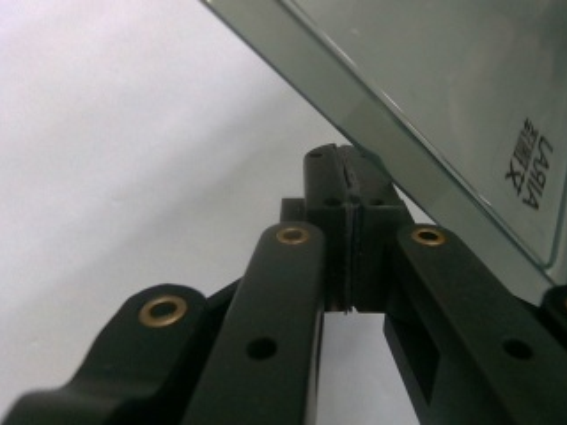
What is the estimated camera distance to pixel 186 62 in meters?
0.152

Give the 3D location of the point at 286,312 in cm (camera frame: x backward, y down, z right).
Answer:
(-6.1, 1.6, 0.1)

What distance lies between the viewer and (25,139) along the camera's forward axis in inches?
5.11

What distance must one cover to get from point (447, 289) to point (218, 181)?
0.087m

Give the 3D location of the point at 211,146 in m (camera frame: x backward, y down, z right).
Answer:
(-0.137, -0.023, -0.025)

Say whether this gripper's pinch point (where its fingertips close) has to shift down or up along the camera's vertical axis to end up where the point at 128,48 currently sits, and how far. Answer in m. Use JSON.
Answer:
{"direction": "up", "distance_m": 0.058}

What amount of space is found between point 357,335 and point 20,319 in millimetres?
91

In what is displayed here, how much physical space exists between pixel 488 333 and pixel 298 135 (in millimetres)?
104

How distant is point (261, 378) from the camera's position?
5.0cm

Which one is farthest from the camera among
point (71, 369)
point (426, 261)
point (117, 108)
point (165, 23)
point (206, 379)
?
point (165, 23)

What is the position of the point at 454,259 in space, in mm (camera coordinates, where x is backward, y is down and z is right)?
(-71, 9, 33)

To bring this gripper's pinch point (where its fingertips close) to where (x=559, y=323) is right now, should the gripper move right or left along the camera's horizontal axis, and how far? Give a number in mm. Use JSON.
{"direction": "right", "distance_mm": 31}

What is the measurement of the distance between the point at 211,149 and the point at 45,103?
0.058m

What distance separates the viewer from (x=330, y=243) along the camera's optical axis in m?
0.088

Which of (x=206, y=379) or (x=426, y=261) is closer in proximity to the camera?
(x=206, y=379)

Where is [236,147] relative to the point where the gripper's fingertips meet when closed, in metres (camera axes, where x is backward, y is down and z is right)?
(-0.031, -0.018, -0.030)

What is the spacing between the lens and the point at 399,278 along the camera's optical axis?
3.13 inches

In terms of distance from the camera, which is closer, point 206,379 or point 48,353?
point 206,379

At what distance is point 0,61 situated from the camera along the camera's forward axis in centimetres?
14.2

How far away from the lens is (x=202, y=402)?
47 millimetres

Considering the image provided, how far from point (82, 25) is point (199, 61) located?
4.6cm

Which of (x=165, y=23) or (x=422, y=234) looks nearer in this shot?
(x=422, y=234)

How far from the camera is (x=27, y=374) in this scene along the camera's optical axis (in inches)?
3.97

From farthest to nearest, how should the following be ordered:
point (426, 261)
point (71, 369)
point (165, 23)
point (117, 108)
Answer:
point (165, 23), point (117, 108), point (71, 369), point (426, 261)

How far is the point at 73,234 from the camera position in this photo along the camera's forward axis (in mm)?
118

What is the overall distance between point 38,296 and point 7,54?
0.300 ft

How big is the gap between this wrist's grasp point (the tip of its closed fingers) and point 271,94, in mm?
62
